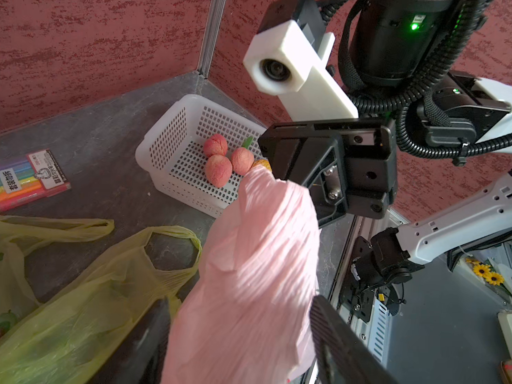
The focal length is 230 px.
> The bag at x=57, y=346 is the destination. Which way should the peach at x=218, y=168 be pushed: left or right?
(A) right
(B) left
B
> which way does the white basket at x=170, y=155 need to move to get to the bag at x=57, y=346? left or right?
(A) right
(B) left
B
> Is the 200 mm finger gap wide enough to fit the peach?
(A) No
(B) Yes
B
